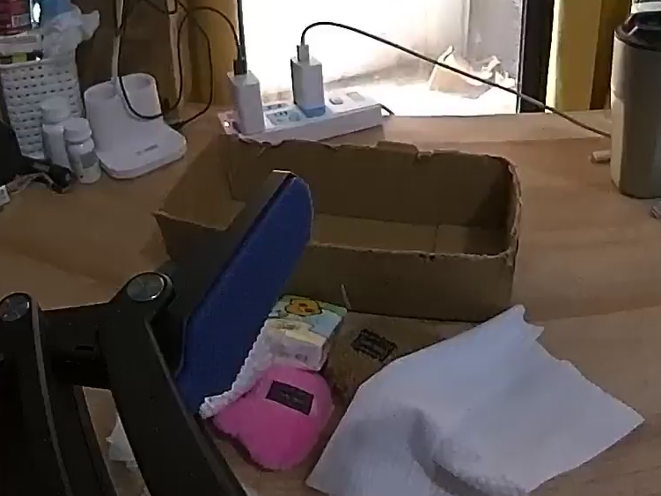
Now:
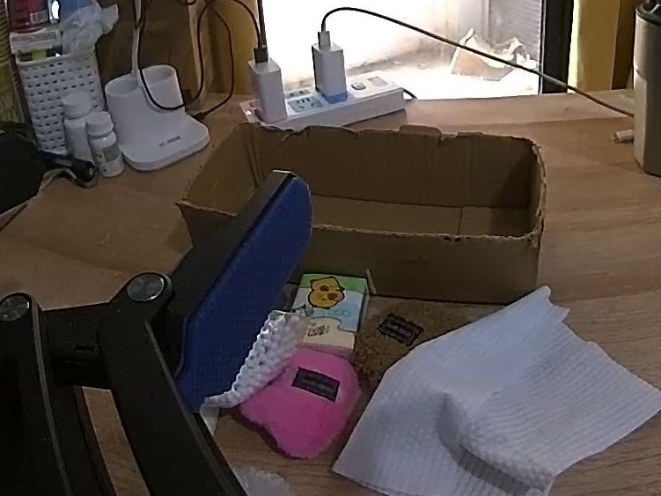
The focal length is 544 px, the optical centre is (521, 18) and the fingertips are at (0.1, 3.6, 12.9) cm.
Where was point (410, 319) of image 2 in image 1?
[384, 335]
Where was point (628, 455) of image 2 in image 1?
[602, 473]
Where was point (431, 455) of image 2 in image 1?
[405, 470]
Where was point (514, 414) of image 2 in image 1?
[488, 431]
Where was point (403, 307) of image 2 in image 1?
[377, 323]
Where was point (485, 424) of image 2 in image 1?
[459, 440]
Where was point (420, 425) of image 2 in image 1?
[394, 441]
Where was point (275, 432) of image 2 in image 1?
[248, 444]
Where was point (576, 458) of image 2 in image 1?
[549, 475]
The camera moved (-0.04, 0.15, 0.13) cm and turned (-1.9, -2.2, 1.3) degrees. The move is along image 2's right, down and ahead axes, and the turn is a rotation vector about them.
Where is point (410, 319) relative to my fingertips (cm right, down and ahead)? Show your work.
In image 1: (384, 335)
Lens distortion: too large to triangulate
Estimated depth ≈ 28.7 cm
Right of the camera ≈ -6.7 cm
Down from the camera ≈ 18.1 cm
From the fingertips = (right, down, depth) − fingertips = (-6.7, 18.1, 28.7) − (0.1, 3.6, 12.9) = (-6.8, 14.5, 15.8) cm
Between the fingers? no
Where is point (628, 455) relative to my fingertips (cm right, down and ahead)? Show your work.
In image 1: (602, 473)
Lens distortion: too large to triangulate
Estimated depth ≈ 21.6 cm
Right of the camera ≈ 5.7 cm
Down from the camera ≈ 23.4 cm
From the fingertips = (right, down, depth) − fingertips = (5.7, 23.4, 21.6) − (0.1, 3.6, 12.9) = (5.6, 19.8, 8.7) cm
Between the fingers? no
